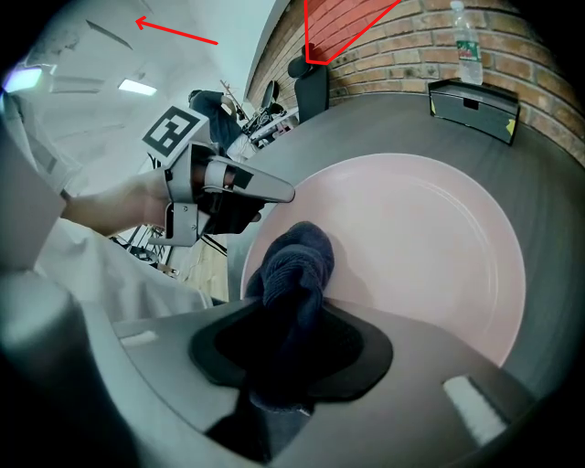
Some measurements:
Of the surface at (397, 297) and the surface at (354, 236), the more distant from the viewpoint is the surface at (354, 236).
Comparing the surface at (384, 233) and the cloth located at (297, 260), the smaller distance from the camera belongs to the cloth located at (297, 260).
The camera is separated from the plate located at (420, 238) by 98 millimeters.
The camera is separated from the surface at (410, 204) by 119 millimeters.
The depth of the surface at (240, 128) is 1105 millimeters.
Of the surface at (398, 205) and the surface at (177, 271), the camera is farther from the surface at (177, 271).
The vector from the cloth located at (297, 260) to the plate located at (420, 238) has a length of 114 millimeters.
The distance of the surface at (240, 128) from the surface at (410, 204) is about 1500 millimeters.
